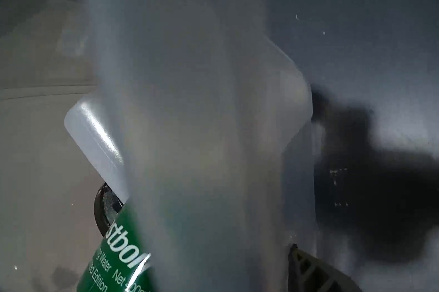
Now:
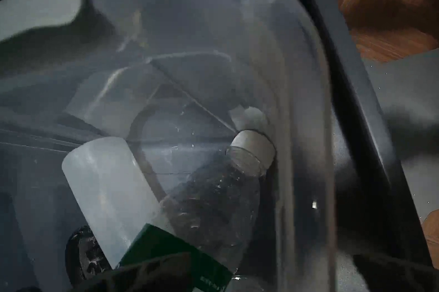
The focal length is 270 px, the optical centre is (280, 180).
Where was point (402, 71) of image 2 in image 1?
out of view
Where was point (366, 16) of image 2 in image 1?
out of view
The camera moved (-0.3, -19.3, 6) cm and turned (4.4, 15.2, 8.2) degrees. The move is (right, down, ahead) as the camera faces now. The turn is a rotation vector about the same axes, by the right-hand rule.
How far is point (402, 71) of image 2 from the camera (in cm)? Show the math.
Match in image 1: out of view, so can't triangulate
Depth ≈ 89.0 cm
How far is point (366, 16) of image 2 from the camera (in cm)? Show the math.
Match in image 1: out of view, so can't triangulate
Depth ≈ 98.0 cm
